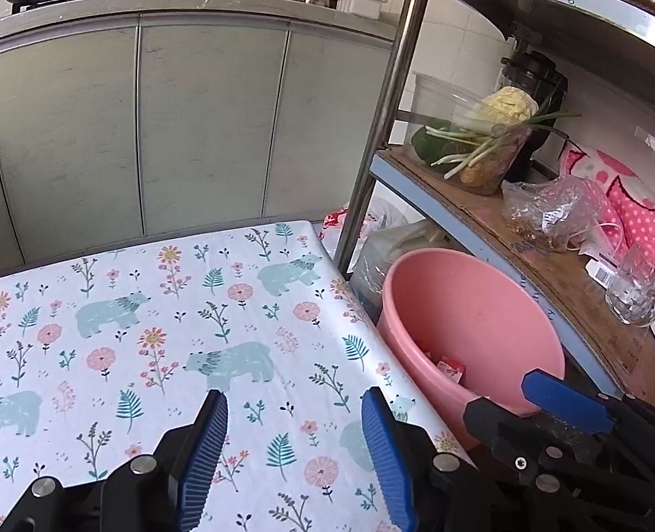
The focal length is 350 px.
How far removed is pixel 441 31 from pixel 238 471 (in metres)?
1.132

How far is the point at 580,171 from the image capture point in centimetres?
56.5

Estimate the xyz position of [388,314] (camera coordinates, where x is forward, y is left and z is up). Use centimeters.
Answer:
(31.0, -5.5, -4.3)

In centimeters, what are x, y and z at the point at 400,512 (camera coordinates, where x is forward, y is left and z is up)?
(6.5, -1.8, -5.5)

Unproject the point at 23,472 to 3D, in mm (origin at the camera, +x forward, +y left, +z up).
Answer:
(130, 190, -124)

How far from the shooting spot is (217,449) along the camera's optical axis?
95 mm

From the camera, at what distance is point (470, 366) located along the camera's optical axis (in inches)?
18.52

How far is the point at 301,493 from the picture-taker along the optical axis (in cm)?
18.1

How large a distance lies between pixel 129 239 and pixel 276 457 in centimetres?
97.1

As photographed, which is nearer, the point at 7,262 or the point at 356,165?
the point at 7,262

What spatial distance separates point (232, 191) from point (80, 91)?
562mm

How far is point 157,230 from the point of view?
3.274 feet

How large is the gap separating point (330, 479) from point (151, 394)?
133 millimetres

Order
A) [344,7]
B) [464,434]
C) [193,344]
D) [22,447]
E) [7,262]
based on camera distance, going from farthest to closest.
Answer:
[344,7]
[7,262]
[464,434]
[193,344]
[22,447]

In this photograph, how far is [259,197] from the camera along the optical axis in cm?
113.3

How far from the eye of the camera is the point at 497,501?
0.209 ft

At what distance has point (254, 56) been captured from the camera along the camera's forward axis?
82.0cm

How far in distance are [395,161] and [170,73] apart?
23.89 inches

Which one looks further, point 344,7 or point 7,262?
point 344,7

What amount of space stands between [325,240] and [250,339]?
788mm

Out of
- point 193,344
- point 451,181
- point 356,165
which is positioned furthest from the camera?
point 356,165

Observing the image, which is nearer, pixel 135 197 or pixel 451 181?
pixel 451 181

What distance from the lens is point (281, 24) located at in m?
0.790
